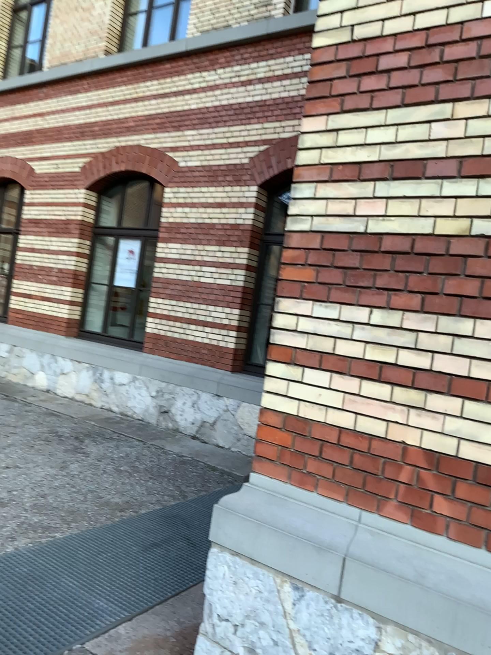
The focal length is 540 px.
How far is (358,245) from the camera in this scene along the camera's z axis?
7.07 feet

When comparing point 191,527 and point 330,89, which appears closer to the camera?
point 330,89

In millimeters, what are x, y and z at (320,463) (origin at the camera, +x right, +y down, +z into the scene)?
(300, 570, 2178)

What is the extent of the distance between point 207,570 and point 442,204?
1751 mm

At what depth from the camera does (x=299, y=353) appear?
2.26 m

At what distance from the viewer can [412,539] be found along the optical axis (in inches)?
76.4

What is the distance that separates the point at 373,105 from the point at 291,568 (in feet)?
6.01

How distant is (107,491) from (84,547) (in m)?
1.06

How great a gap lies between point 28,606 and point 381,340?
7.68 ft

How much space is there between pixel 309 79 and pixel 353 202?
23.7 inches

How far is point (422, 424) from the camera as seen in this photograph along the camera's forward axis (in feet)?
6.44

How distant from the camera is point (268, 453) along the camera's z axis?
2324 millimetres

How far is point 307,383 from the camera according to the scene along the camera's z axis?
7.32ft

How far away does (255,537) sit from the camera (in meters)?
2.19

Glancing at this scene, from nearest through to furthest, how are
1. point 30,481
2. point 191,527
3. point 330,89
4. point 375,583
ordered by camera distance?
point 375,583 < point 330,89 < point 191,527 < point 30,481

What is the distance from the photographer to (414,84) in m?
2.08

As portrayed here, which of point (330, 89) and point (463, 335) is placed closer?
point (463, 335)

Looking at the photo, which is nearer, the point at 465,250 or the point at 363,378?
the point at 465,250

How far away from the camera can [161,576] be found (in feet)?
11.1

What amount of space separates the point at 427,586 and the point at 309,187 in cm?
156

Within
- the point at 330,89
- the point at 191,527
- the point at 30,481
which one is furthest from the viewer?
the point at 30,481

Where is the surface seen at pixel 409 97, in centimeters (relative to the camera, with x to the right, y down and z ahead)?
(63, -85, 209)

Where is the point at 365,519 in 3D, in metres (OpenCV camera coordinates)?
(0.45, 0.74, 2.04)
